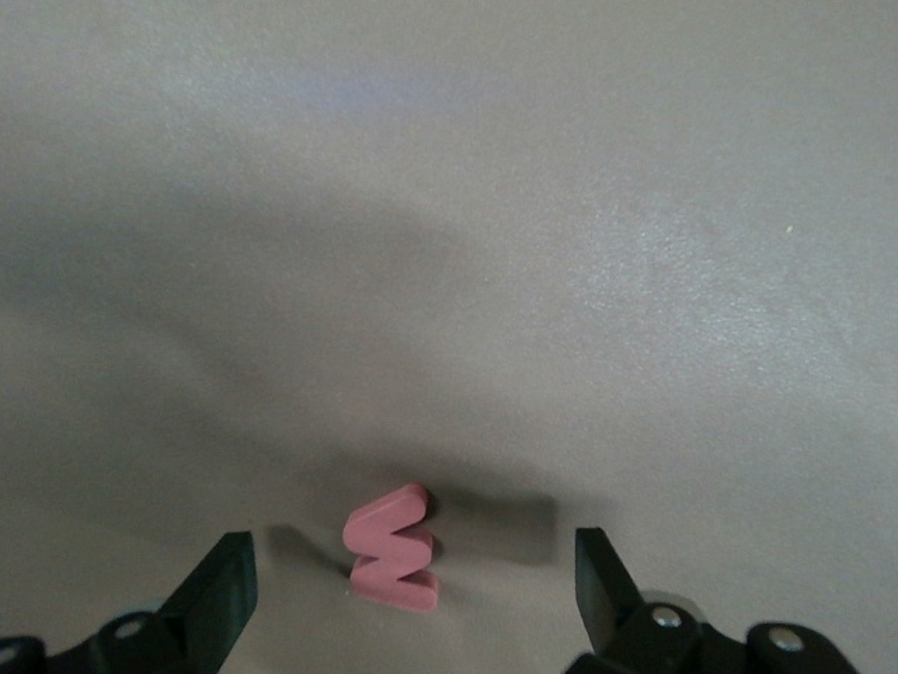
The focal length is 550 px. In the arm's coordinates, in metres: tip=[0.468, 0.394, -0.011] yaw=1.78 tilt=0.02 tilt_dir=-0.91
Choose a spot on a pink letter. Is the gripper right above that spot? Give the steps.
Pink letter: at (390, 545)
Spot straight below the gripper: (416, 537)
Offset right in the picture ~ -0.006 m
Offset up in the picture ~ 0.004 m
Picture right, in the arm's axes = (cos(yaw), sin(yaw)) = (cos(1.78), sin(1.78)) = (-0.208, 0.978)
Picture up, in the arm's axes = (-sin(yaw), cos(yaw)) = (-0.978, -0.208)
Move = offset right * picture right + offset up * picture up = -0.006 * (-0.208, 0.978) + 0.004 * (-0.978, -0.208) = (-0.003, -0.007) m
Target = tip + move = (0.468, 0.394) + (-0.003, -0.007) = (0.465, 0.387) m
Length of the move = sqrt((-0.003)**2 + (-0.007)**2) = 0.008 m
Lined up (within 0.02 m)? 0.008 < 0.02, so yes
